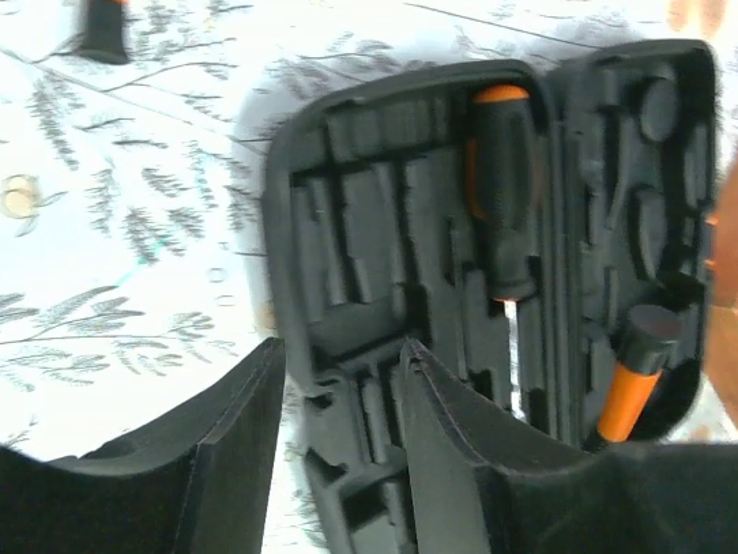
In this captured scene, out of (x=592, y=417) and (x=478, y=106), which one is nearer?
(x=478, y=106)

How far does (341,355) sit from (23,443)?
0.119m

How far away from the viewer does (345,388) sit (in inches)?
7.97

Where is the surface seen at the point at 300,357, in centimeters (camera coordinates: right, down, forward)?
(-2.5, 2.9, 19.2)

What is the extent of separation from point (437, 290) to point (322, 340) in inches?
2.16

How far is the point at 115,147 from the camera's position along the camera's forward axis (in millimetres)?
174

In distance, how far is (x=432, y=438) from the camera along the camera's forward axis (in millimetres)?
96

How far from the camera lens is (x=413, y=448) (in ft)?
0.403

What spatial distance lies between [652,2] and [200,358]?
32.9cm

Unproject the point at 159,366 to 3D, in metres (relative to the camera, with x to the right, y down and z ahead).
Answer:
(-0.078, 0.034, 0.195)

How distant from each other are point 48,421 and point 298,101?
0.484 ft

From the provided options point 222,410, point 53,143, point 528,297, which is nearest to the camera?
point 222,410

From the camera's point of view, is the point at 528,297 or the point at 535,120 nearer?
the point at 535,120

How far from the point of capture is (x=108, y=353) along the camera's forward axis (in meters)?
0.184

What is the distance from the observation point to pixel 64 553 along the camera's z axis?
42 millimetres

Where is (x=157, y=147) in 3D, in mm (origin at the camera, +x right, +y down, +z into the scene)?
(-73, -45, 181)

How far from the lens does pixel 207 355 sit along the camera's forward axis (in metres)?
0.205

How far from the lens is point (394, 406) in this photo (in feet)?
0.762

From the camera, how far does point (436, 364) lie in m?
0.122

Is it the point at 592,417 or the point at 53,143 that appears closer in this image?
the point at 53,143

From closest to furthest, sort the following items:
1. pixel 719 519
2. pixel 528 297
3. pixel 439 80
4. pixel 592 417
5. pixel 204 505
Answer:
1. pixel 719 519
2. pixel 204 505
3. pixel 439 80
4. pixel 528 297
5. pixel 592 417

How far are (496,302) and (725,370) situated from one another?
0.959ft

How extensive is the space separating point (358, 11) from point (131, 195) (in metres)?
0.117
